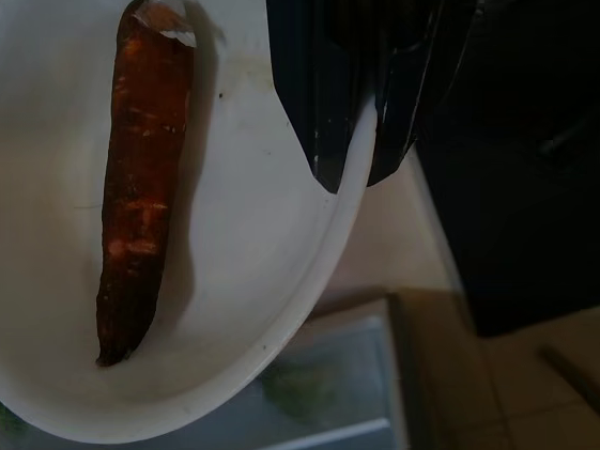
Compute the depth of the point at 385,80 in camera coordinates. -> The camera is 6.9 centimeters from the point at 385,80.
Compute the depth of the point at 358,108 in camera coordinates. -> The camera is 7.6 centimeters from the point at 358,108.
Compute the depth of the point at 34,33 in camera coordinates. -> The camera is 16.7 centimeters from the point at 34,33.
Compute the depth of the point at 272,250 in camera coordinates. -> The camera is 12.9 centimeters from the point at 272,250.
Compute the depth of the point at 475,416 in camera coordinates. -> The camera is 81.5 centimeters from the point at 475,416.
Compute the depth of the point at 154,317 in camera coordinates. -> The camera is 14.5 centimeters from the point at 154,317.
